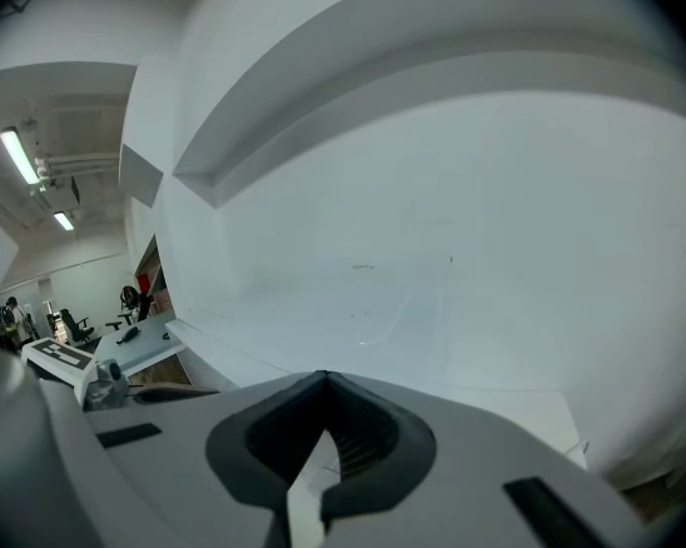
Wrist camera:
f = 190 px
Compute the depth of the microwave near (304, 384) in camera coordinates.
not in this picture
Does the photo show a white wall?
yes
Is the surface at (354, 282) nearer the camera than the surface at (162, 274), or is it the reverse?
the surface at (354, 282)
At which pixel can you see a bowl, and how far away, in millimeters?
bowl not found
